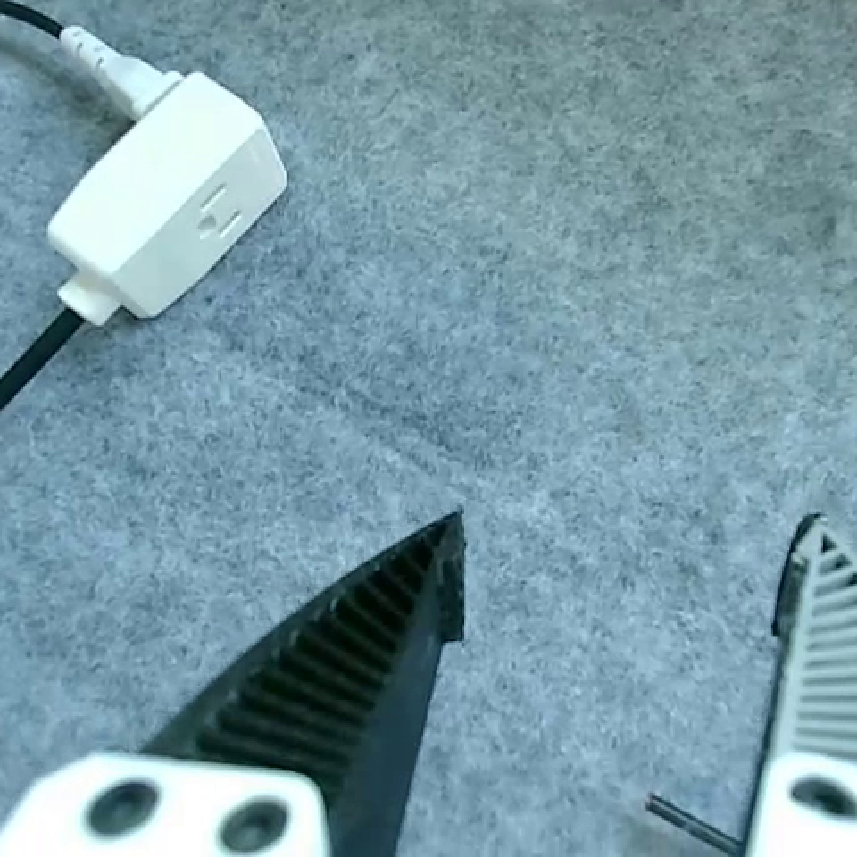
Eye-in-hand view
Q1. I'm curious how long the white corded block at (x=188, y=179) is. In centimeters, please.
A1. Somewhere around 5.5 cm.

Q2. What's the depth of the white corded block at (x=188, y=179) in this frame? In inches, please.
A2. It's about 6.6 in away.

